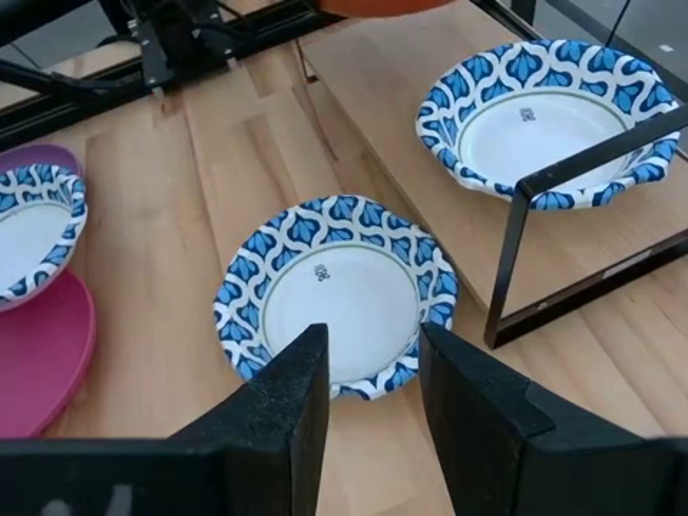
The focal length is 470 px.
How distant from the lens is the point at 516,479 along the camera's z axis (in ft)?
0.204

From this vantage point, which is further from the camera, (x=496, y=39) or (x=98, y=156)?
(x=98, y=156)

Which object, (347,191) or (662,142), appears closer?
(662,142)

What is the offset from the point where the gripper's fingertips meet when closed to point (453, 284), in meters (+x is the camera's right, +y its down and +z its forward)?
(0.072, 0.000, 0.232)

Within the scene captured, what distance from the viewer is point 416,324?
0.361 m

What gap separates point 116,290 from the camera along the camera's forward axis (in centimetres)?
44.8

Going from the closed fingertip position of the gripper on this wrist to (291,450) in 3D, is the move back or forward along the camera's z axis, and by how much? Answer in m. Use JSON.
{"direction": "back", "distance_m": 0.050}

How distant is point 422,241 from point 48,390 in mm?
345

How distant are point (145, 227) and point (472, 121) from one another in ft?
1.133

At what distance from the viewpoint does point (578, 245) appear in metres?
0.336

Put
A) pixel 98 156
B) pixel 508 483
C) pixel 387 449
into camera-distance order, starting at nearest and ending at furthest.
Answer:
1. pixel 508 483
2. pixel 387 449
3. pixel 98 156

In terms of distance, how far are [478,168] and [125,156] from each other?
422mm

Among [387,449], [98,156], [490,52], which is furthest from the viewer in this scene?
[98,156]

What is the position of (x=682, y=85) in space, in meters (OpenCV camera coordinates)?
(1.158, -0.590, 1.590)

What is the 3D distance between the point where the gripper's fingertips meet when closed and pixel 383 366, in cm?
25.1

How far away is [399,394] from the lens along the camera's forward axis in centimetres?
34.4

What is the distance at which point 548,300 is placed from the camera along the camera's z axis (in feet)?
1.065

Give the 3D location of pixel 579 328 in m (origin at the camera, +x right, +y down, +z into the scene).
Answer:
(0.177, 0.053, 0.348)

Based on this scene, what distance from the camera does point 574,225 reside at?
1.134 feet

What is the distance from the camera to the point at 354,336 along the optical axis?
373 mm

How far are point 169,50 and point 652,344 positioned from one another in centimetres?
62.8

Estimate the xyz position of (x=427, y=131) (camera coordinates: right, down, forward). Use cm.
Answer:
(6.6, -9.9, 36.4)

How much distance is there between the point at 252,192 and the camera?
490 mm

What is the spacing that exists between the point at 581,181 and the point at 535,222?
0.047 metres

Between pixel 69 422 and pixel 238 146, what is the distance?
32.7cm

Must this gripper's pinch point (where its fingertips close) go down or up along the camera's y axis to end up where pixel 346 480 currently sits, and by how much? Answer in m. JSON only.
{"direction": "down", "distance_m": 0.134}

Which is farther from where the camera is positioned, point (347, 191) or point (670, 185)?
point (347, 191)
